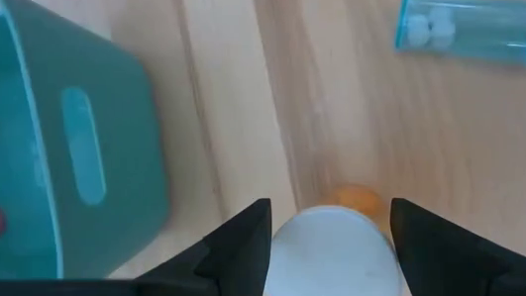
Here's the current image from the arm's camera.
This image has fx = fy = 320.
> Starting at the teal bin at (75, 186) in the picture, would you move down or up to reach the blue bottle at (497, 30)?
up
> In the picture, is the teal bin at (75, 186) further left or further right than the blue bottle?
left
